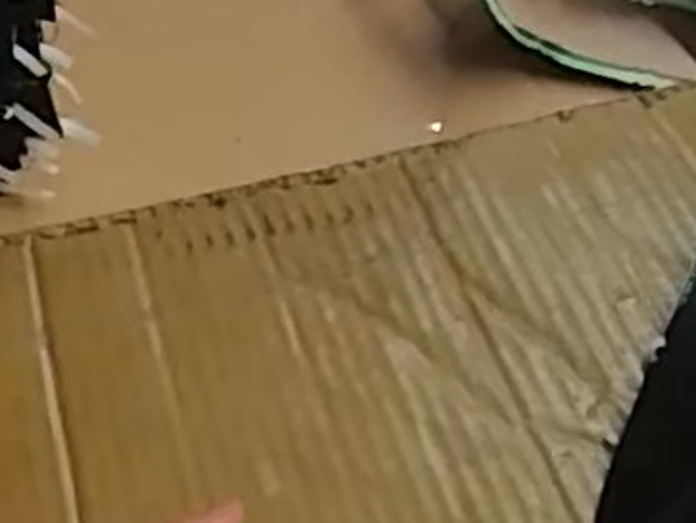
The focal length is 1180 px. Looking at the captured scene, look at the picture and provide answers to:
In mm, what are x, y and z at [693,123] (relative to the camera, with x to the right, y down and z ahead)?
(142, -57, 489)

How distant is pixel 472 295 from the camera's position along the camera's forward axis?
17.10 inches

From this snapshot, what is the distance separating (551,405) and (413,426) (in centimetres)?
4.8

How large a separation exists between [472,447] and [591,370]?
5.3 centimetres

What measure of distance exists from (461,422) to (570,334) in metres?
0.055

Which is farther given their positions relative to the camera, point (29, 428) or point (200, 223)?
point (200, 223)

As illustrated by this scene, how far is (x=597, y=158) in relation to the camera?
0.478 meters

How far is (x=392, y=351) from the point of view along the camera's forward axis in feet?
1.361

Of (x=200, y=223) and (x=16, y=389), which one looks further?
(x=200, y=223)

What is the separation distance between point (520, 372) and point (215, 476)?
0.366 feet

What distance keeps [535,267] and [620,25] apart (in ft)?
0.504

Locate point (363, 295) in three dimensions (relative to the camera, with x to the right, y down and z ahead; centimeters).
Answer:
(0.5, 1.2, 42.9)

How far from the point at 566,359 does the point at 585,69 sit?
0.156 meters

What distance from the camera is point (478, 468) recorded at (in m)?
0.390

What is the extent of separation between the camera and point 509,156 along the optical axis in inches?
18.75

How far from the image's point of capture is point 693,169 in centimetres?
46.8

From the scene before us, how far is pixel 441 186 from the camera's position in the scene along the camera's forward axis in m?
0.457

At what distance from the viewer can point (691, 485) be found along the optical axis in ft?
1.711

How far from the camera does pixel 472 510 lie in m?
0.380

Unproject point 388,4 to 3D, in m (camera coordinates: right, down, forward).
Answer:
(0.020, -0.127, 0.577)
